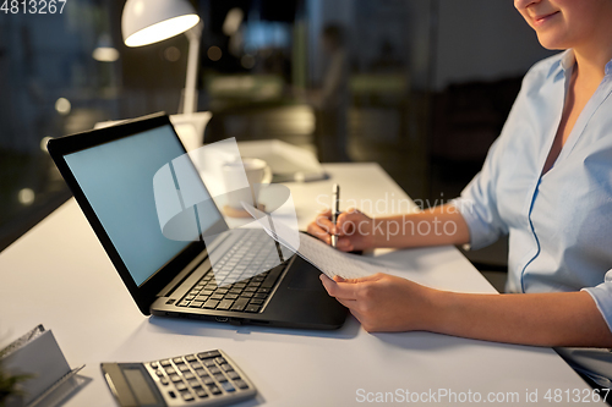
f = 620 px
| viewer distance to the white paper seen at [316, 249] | 86.8 cm |
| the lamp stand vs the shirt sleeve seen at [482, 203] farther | the lamp stand |
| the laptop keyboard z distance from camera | 85.3 cm |
